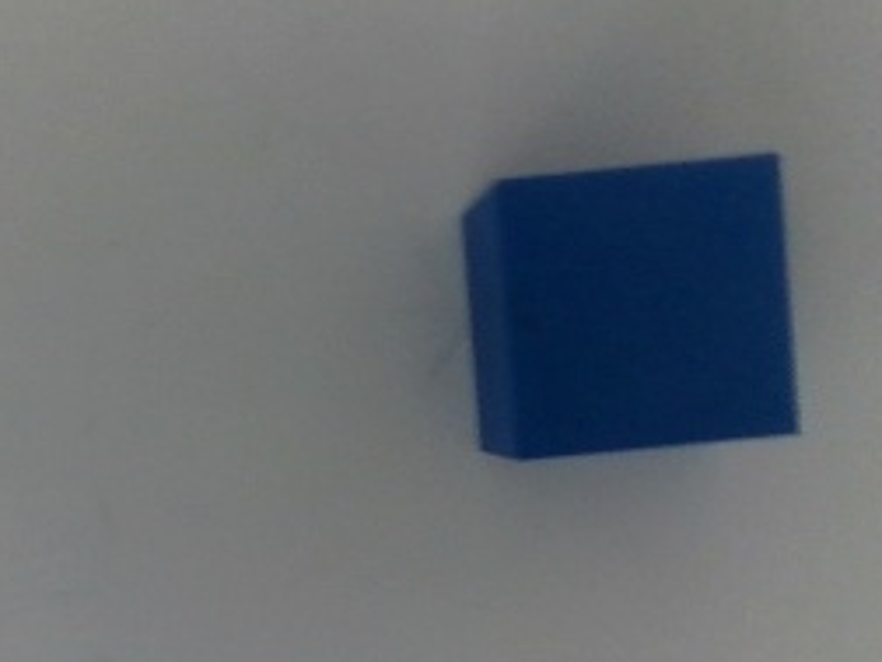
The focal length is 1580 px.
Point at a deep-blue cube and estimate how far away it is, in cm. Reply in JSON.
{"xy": [624, 257], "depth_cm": 26.9}
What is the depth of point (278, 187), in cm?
32.2
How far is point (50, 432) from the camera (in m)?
0.326
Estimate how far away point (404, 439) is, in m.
0.323
